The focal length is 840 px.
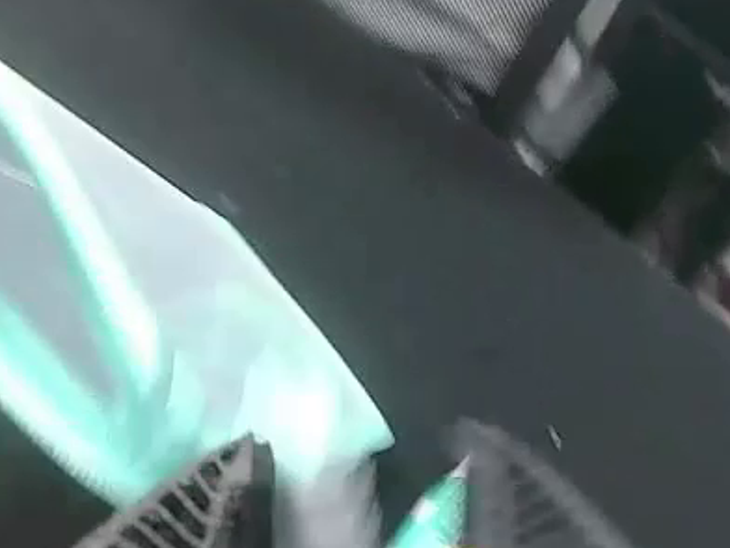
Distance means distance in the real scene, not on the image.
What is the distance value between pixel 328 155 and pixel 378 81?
8.0 centimetres

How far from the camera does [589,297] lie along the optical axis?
43.4 cm

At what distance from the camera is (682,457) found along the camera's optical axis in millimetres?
386

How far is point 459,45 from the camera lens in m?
0.73

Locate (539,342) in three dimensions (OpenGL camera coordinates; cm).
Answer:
(8.3, -3.2, -40.1)

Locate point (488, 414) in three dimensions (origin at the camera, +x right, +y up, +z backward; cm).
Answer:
(5.3, -6.1, -36.2)

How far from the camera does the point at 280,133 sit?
43.3cm

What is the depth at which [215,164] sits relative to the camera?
15.81 inches

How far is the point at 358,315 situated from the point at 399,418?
5.2 cm

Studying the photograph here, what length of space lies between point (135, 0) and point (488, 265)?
0.771 feet

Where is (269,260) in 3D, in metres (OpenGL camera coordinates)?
(-0.043, 0.006, -0.375)

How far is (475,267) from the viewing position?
1.375 feet

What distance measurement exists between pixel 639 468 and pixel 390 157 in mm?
199

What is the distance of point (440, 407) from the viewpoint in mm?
356

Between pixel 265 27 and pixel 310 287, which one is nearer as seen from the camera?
pixel 310 287

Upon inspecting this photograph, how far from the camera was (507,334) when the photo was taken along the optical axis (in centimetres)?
39.7

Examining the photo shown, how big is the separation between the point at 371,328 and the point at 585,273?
138mm

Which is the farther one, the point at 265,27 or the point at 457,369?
the point at 265,27

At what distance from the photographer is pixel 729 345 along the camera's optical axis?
446 mm

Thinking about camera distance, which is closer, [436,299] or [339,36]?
[436,299]

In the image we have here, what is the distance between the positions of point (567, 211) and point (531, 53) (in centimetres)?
27.1
